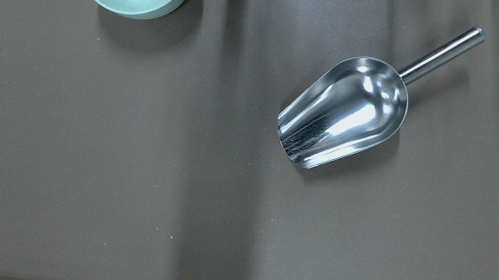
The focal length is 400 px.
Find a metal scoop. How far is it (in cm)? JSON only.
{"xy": [352, 110], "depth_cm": 44.1}
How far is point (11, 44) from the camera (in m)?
0.51
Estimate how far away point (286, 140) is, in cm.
45.5
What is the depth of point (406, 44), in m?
0.47
